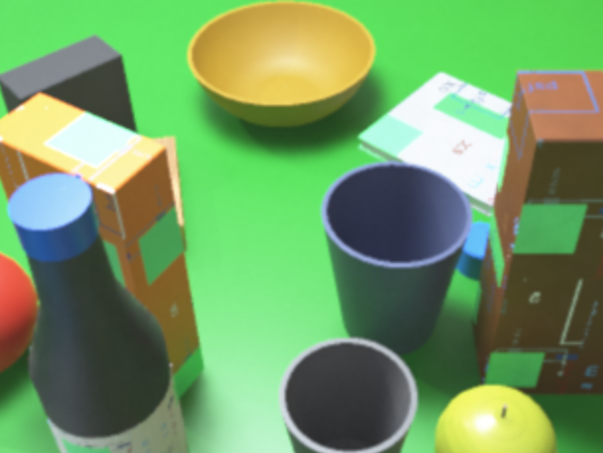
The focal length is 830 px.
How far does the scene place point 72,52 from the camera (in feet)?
2.097

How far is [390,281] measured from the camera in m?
0.471

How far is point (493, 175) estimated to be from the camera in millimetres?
641

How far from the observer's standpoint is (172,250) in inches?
17.61

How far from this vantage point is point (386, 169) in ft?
1.708

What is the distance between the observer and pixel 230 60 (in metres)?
0.746

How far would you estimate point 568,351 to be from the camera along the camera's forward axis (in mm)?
483

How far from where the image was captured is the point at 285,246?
2.001ft
